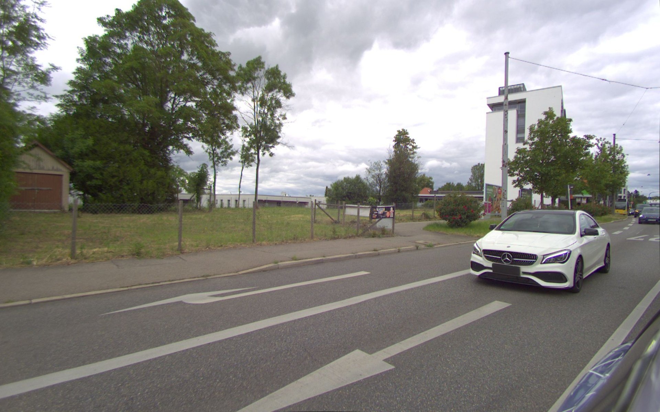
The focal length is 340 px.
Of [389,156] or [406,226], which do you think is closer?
[406,226]

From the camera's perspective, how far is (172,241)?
990 centimetres

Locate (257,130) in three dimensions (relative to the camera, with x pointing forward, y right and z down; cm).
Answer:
(3247, -651, -658)

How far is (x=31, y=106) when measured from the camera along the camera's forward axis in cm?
1829

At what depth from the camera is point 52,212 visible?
18689 mm

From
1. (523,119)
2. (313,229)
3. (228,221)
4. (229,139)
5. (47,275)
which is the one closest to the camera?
(47,275)

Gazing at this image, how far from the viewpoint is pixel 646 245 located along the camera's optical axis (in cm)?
1280

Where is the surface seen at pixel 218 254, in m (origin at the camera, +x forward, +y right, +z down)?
(8.75, -2.76, 1.28)

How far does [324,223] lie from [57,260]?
11.5 m

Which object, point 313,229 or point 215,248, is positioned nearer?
point 215,248

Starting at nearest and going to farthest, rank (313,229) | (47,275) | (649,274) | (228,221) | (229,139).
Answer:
(47,275)
(649,274)
(313,229)
(228,221)
(229,139)

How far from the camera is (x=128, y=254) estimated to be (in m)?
8.20

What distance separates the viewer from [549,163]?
86.7 ft

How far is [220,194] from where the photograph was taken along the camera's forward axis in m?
68.5

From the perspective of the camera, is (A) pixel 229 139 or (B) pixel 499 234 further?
(A) pixel 229 139

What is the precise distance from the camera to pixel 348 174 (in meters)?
56.2

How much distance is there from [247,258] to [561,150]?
26.7m

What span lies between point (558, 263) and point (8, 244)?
11.8 metres

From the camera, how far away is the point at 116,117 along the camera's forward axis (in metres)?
25.2

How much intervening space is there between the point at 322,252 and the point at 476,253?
13.3 ft

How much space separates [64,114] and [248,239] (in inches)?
744

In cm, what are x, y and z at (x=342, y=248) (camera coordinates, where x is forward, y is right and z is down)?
(1021, 52, 134)

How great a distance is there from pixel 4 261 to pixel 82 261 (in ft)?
4.28
